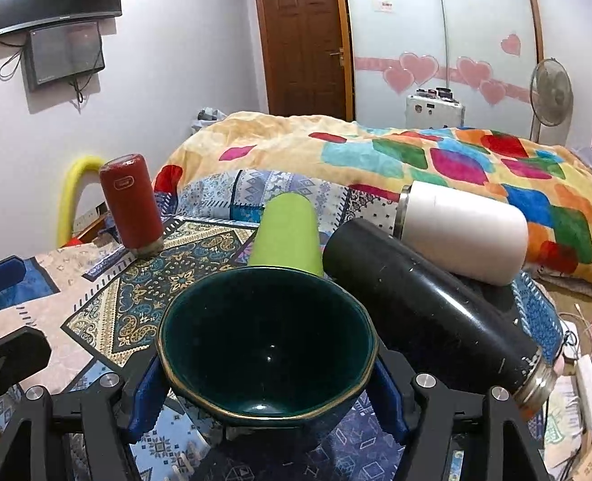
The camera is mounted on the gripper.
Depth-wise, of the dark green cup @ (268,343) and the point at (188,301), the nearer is the point at (188,301).
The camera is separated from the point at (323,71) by 2.278 meters.
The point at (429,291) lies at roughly 0.163 meters from the camera.
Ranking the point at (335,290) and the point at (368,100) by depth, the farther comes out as the point at (368,100).
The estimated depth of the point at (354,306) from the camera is 0.104 meters.
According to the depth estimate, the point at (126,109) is 1.180 meters from the camera.
